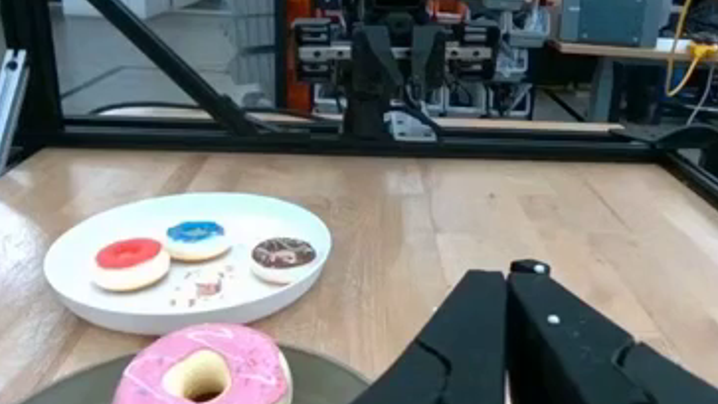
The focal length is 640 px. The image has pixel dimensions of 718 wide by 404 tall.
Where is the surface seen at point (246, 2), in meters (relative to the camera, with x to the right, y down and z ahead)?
(-0.482, -0.867, 2.833)

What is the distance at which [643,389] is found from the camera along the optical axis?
0.06 meters

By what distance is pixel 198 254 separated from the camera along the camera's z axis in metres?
0.49

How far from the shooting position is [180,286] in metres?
0.44

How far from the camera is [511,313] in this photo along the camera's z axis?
0.273 ft

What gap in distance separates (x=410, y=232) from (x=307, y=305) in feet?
0.48

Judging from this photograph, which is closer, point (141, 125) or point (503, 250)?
point (503, 250)

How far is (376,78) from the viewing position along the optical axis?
562mm

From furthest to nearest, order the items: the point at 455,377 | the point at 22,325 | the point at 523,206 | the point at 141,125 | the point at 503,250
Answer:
the point at 141,125 > the point at 523,206 > the point at 503,250 > the point at 22,325 > the point at 455,377

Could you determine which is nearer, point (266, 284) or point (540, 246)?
point (266, 284)

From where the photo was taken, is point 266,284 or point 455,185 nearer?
point 266,284

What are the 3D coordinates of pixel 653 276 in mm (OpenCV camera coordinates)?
(239, 61, 496)

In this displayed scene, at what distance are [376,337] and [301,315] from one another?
2.18 inches

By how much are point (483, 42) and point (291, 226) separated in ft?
0.78

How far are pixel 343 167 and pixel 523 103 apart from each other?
1.88m

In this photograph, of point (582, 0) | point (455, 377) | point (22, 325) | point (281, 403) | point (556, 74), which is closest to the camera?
point (455, 377)

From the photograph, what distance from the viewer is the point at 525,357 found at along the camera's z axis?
0.08 meters

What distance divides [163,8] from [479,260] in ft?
15.91

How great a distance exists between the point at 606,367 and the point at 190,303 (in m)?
0.38

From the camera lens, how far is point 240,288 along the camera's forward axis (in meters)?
0.44

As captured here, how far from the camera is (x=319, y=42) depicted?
0.58 meters

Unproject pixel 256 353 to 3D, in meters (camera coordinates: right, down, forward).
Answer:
(-0.051, 0.077, 0.339)

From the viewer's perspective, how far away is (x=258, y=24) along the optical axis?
2852 mm
